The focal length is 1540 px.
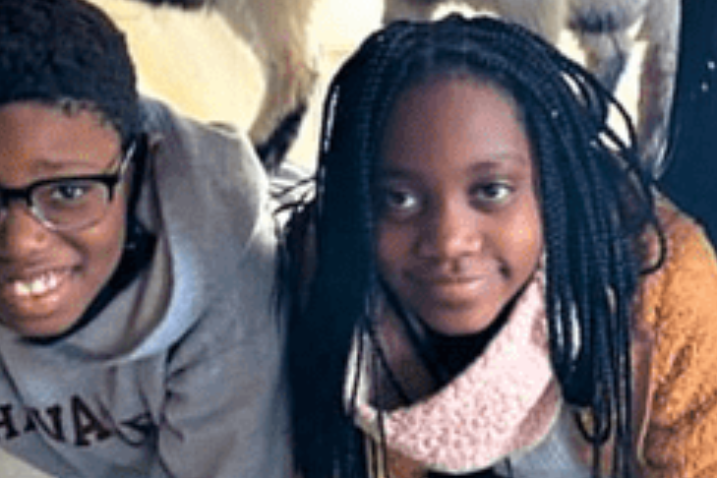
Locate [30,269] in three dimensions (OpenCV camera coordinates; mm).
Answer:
(-193, 18, 927)

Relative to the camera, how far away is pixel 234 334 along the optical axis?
3.29 ft

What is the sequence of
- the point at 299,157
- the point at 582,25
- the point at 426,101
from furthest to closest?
the point at 299,157 > the point at 582,25 > the point at 426,101

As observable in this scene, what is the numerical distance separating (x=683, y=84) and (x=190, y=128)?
336 mm

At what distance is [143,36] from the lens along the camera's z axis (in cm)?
163

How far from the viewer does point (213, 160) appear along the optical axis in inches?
40.1

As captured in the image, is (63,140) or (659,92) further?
(659,92)

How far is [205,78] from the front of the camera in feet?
5.46

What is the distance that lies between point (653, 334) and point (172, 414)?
12.5 inches

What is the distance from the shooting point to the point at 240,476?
1.02 m

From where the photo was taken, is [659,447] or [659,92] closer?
[659,447]

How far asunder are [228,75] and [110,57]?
27.4 inches

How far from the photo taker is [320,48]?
1377 millimetres

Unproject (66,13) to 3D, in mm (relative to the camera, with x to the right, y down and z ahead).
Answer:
(-179, -139, 950)

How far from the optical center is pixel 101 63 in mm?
939

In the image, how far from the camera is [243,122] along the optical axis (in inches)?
64.3

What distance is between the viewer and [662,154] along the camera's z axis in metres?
1.10

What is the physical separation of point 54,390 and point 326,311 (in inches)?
7.9

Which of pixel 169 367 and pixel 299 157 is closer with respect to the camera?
pixel 169 367

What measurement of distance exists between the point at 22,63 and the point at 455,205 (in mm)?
269

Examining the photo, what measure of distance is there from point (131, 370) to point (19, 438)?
0.15 meters

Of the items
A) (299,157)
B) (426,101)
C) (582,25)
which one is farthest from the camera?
(299,157)

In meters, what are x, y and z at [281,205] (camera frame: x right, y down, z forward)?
(-0.06, -0.03, 1.17)
